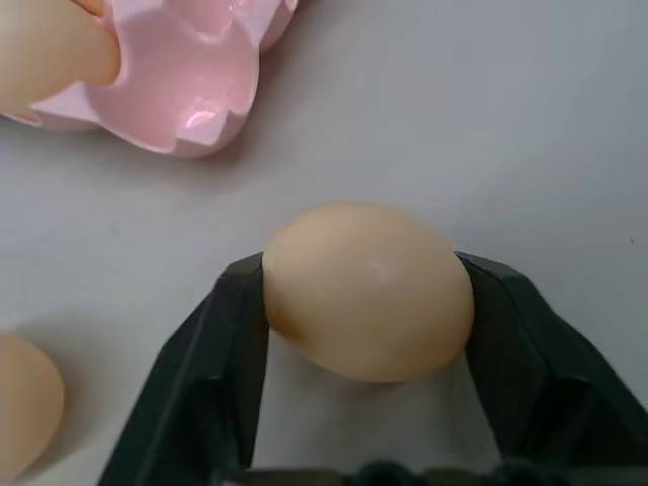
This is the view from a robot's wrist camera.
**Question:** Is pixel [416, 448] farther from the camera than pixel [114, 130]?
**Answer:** no

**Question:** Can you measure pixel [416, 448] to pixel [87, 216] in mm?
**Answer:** 110 millimetres

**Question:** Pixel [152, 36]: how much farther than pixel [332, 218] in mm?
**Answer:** 35 millimetres

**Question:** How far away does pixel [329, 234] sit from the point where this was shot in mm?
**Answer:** 81 millimetres

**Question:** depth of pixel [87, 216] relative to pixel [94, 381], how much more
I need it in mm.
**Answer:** 20 millimetres

